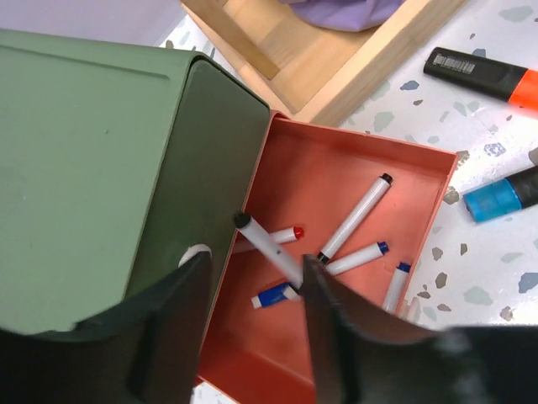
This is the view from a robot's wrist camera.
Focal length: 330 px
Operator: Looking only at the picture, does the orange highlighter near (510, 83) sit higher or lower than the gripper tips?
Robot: Higher.
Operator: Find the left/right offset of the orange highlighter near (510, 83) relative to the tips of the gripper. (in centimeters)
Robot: Right 19.4 centimeters.
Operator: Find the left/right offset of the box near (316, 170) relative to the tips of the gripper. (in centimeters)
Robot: Right 4.1 centimeters.
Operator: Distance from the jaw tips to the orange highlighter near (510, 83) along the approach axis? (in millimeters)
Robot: 157 millimeters.
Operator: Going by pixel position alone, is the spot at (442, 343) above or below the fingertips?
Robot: Below.
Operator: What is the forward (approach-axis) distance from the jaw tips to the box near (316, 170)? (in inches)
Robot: 4.2 inches.
